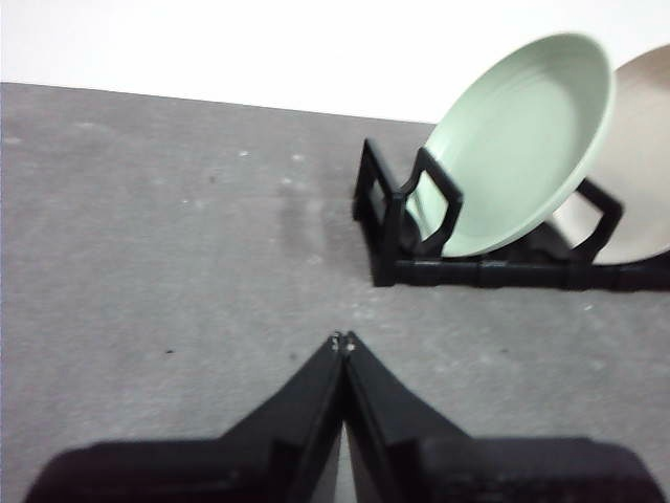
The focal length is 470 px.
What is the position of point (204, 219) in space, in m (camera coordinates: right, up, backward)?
(-0.120, 0.028, -0.411)

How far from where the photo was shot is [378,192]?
1.260 feet

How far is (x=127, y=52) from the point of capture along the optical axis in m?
0.651

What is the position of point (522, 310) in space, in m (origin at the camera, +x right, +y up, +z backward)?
(0.138, -0.045, -0.366)

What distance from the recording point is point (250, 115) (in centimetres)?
66.6

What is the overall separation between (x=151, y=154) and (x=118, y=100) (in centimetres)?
19.3

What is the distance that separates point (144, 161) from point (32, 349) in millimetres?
269

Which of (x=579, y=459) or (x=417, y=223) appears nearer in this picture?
(x=579, y=459)

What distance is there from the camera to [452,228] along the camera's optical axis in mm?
371

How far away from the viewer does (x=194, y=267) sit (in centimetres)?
35.2

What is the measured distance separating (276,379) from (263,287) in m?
0.087

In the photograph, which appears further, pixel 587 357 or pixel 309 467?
pixel 587 357

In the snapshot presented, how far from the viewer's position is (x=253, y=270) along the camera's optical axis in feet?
1.179

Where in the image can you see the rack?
(419, 225)

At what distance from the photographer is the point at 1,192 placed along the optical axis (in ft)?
1.318

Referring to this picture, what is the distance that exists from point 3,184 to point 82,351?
0.233 meters

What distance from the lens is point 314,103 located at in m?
0.723

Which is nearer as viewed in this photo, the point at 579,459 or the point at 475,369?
the point at 579,459
